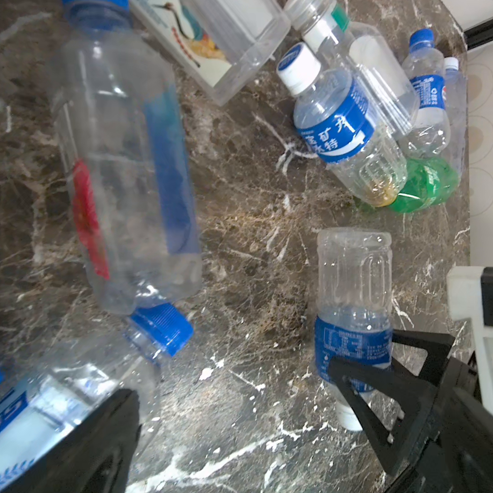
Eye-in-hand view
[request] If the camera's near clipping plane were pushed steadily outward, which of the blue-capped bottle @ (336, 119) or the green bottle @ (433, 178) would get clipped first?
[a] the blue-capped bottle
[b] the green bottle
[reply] [a] the blue-capped bottle
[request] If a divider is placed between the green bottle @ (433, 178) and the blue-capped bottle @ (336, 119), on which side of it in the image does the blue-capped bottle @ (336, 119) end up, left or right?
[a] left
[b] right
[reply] [a] left
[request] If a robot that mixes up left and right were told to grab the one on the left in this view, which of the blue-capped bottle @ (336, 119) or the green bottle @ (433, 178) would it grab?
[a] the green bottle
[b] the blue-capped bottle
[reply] [a] the green bottle
